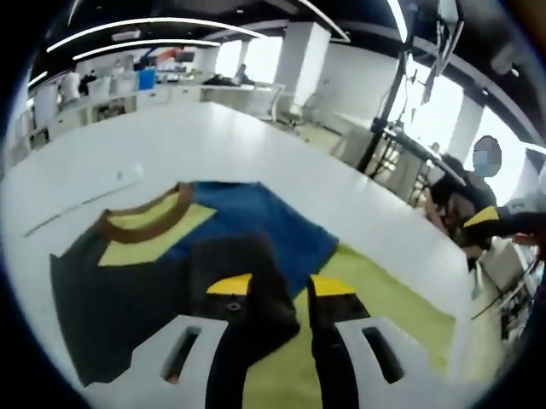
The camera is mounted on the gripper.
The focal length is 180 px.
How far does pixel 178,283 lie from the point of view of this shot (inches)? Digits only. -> 4.9
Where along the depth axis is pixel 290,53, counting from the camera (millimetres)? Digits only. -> 3186
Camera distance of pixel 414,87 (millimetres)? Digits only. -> 932
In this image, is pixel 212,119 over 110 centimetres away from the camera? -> No.
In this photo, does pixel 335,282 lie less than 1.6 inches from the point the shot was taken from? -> No.
